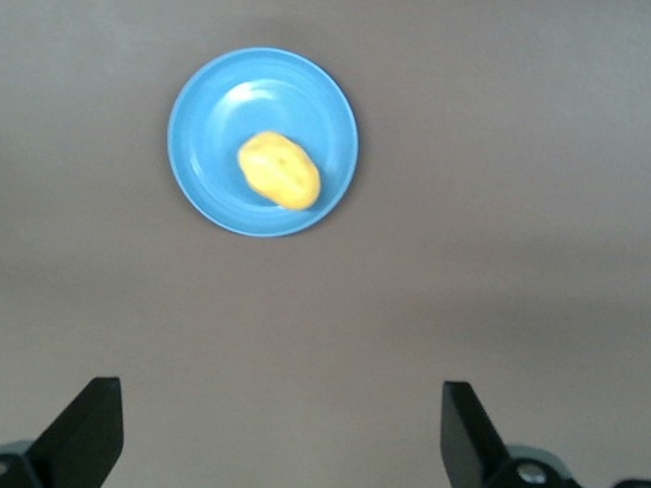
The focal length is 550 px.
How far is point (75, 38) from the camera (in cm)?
58.4
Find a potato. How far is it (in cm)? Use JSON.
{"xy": [279, 169], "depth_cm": 54.9}
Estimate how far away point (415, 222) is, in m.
0.610
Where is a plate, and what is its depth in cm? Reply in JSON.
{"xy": [207, 123], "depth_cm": 58.9}
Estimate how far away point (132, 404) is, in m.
0.646
